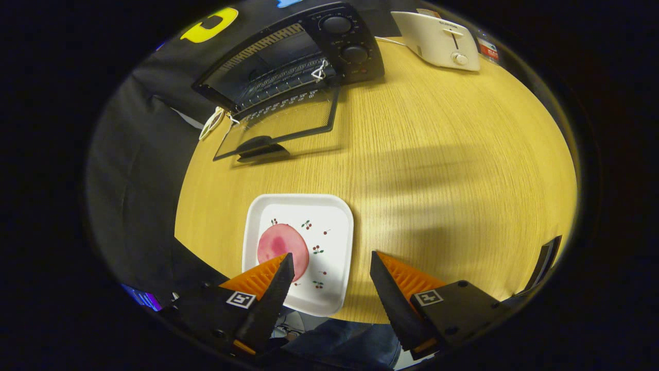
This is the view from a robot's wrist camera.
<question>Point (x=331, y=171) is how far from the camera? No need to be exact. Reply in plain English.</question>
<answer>Point (x=331, y=171) is at a depth of 19 centimetres.</answer>
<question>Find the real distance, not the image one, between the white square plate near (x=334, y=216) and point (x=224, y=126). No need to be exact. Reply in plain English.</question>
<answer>The vector from the white square plate near (x=334, y=216) to point (x=224, y=126) has a length of 49 centimetres.</answer>
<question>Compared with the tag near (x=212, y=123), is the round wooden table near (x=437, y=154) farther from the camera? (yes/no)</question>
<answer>No</answer>
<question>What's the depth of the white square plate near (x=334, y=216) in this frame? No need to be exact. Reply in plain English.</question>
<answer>Seen from the camera, the white square plate near (x=334, y=216) lies at a depth of 17 centimetres.</answer>
